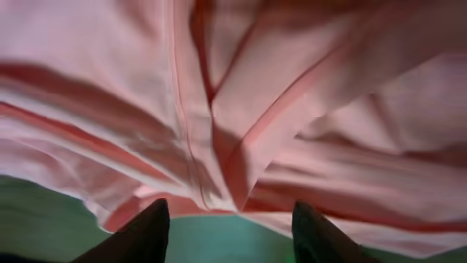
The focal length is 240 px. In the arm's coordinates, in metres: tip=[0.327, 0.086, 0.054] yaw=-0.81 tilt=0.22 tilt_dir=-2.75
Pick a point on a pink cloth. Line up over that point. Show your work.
Pink cloth: pixel (246, 106)
Going straight down, the gripper lands at: (238, 139)
Error right in the picture: about 0.004 m
Error up in the picture: about 0.023 m
Picture right, in the arm's axes = (cos(yaw), sin(yaw)) = (cos(-0.81), sin(-0.81)) = (0.689, -0.724)
Picture up, in the arm's axes = (-sin(yaw), cos(yaw)) = (0.724, 0.689)
Move = error right * picture right + error up * picture up = 0.004 * (0.689, -0.724) + 0.023 * (0.724, 0.689) = (0.019, 0.013) m
Target = tip + move = (0.327, 0.086) + (0.019, 0.013) = (0.346, 0.099) m
Length of the move = sqrt(0.019^2 + 0.013^2) = 0.023 m
Lined up before the move (within 0.02 m)? 0.023 >= 0.02, so no
